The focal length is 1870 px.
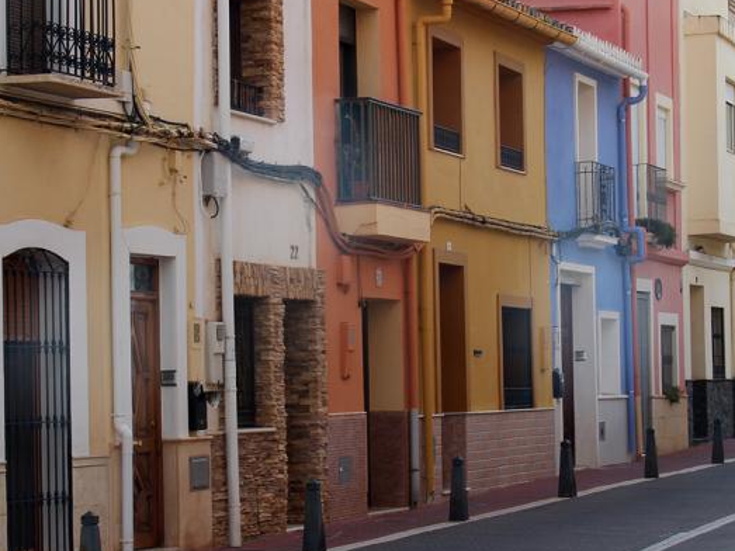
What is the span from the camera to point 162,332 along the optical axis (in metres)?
17.9

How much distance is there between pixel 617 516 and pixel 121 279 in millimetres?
6614

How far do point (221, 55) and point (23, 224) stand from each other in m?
3.95

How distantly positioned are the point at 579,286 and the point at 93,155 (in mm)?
15273

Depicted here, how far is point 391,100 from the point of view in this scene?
75.8 feet

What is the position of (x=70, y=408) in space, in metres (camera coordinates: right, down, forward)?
(-2.57, 1.15, 16.07)

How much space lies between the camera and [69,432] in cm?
1604

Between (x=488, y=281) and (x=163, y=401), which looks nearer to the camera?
(x=163, y=401)

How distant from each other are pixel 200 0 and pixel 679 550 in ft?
23.2

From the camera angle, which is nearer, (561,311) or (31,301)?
(31,301)

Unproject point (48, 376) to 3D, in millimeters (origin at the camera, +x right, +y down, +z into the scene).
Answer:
(-2736, 862, 15926)

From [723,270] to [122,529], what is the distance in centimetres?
2418

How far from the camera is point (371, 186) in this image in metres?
21.7

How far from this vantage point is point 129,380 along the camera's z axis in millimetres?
16900

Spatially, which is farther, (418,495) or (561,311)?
(561,311)

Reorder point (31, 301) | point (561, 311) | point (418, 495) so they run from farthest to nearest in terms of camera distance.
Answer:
point (561, 311) → point (418, 495) → point (31, 301)

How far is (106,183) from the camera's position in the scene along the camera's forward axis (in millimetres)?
16707

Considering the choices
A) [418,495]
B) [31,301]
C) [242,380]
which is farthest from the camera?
[418,495]

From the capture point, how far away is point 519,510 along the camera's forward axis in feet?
71.5

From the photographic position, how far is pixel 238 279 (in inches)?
752

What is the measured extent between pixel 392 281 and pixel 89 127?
24.2 ft

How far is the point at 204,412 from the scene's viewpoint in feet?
59.4

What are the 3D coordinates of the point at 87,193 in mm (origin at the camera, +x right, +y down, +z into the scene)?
(-2474, -727, 16437)
